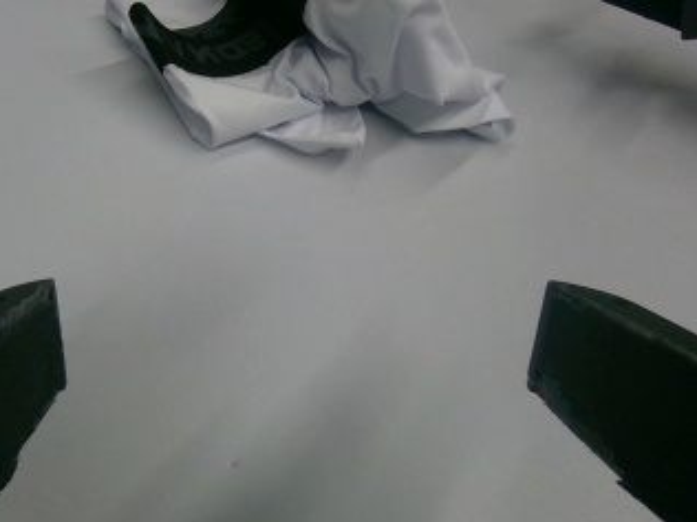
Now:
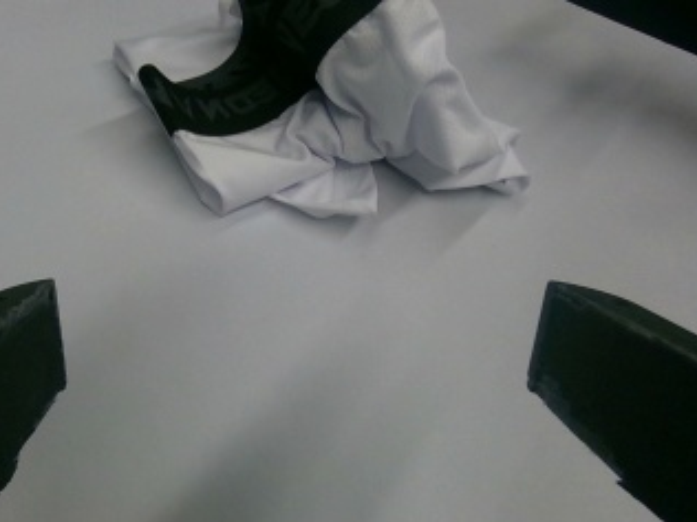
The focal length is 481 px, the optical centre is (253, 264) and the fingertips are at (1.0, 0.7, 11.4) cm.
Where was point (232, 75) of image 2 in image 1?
[223, 28]
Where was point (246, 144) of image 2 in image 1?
[236, 84]
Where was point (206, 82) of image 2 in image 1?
[197, 32]
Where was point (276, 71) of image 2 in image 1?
[265, 21]
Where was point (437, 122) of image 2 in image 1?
[422, 53]
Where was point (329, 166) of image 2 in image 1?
[318, 108]
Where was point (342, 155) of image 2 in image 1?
[331, 96]
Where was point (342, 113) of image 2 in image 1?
[330, 53]
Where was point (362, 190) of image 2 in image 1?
[351, 128]
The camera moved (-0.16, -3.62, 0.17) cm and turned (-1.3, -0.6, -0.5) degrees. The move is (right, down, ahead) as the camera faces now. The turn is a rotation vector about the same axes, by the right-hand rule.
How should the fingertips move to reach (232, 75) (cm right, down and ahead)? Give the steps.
In image 1: (223, 28)
Lens distortion: small
Corrected for the turn = (223, 28) rotated by (1.3, 0.6, 0.5) degrees = (230, 14)
Parallax in y = 14 - 75 = -61 px
Pixels from centre = 14 - 264 = -250 px
Depth = (focal length · move down - pixels from centre · move ahead) / parallax = (481 · (-3.62) - (-250) · 0.17) / (-61) = (-1741.22 - (-42.5)) / (-61) = -1698.72 / (-61) = 27.8 cm
Right of the camera = (x - centre x) · depth / focal length = (232 - 253) · 27.8 / 481 = -1.2 cm
Down from the camera = (y - centre y) · depth / focal length = (75 - 264) · 27.8 / 481 = -10.9 cm
From the fingertips = (right, down, depth) - fingertips = (-1.2, -10.9, 27.8) - (1.0, 0.7, 11.4) = (-2.2, -11.6, 16.4) cm
Between the fingers? no
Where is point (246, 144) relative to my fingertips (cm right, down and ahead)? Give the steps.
In image 1: (236, 84)
Lens distortion: small
Corrected for the turn = (236, 84) rotated by (1.3, 0.6, 0.5) degrees = (243, 71)
Parallax in y = 71 - 144 = -73 px
Pixels from centre = 71 - 264 = -193 px
Depth = (focal length · move down - pixels from centre · move ahead) / parallax = (481 · (-3.62) - (-193) · 0.17) / (-73) = (-1741.22 - (-32.81)) / (-73) = -1708.41 / (-73) = 23.4 cm
Right of the camera = (x - centre x) · depth / focal length = (246 - 253) · 23.4 / 481 = -0.3 cm
Down from the camera = (y - centre y) · depth / focal length = (144 - 264) · 23.4 / 481 = -5.8 cm
From the fingertips = (right, down, depth) - fingertips = (-0.3, -5.8, 23.4) - (1.0, 0.7, 11.4) = (-1.3, -6.5, 12.0) cm
Between the fingers? no
